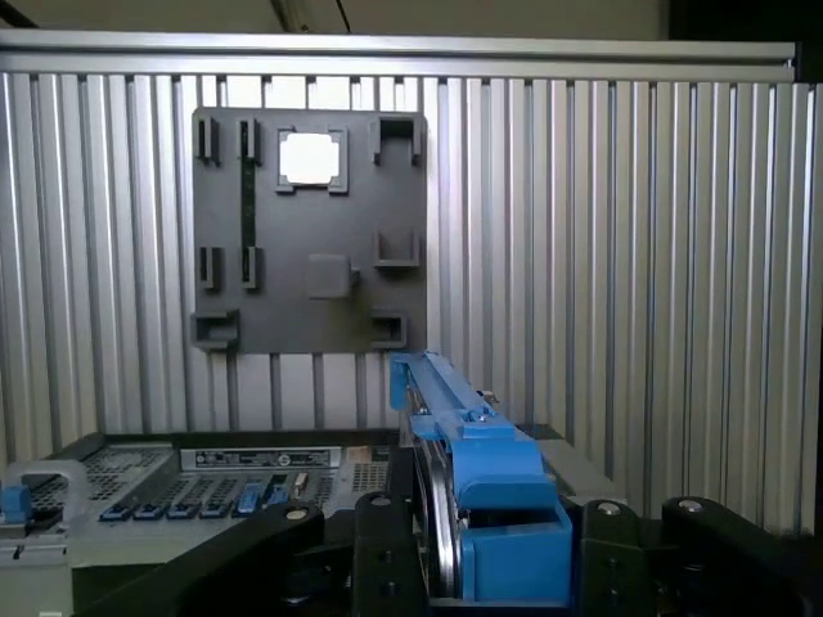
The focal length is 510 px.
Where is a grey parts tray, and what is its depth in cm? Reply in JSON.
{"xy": [310, 296], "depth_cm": 32.3}
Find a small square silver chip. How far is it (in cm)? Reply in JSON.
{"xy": [310, 157], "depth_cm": 44.0}
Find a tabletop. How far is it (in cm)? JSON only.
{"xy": [617, 257], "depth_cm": 48.2}
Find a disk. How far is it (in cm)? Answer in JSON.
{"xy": [463, 426], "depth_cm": 13.2}
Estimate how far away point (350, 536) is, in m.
0.108
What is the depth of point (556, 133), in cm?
47.4
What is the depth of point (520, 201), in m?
0.474
